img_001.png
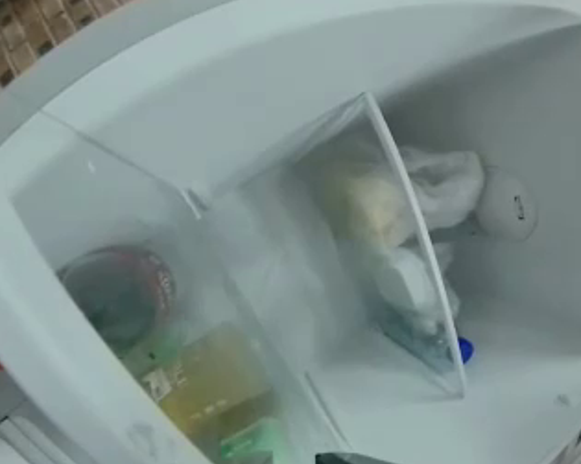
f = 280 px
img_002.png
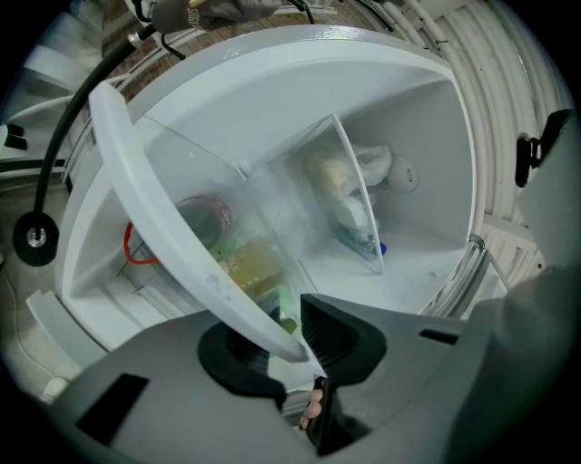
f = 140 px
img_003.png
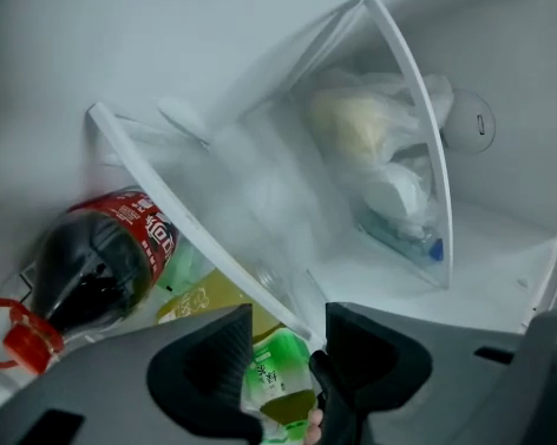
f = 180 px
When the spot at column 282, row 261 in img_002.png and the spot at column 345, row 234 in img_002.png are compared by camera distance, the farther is the spot at column 282, row 261 in img_002.png.
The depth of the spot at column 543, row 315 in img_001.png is 37 centimetres.
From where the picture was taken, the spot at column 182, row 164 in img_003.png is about 32 centimetres away.
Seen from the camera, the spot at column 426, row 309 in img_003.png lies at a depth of 23 centimetres.
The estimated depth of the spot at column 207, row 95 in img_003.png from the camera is 14 centimetres.
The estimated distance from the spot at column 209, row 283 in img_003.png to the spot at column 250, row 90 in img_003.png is 25 centimetres.
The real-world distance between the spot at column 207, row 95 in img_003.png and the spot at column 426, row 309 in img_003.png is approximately 43 centimetres.
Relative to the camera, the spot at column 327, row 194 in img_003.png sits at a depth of 43 centimetres.
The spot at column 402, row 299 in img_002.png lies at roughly 26 centimetres from the camera.
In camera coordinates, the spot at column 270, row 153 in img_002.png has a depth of 31 centimetres.
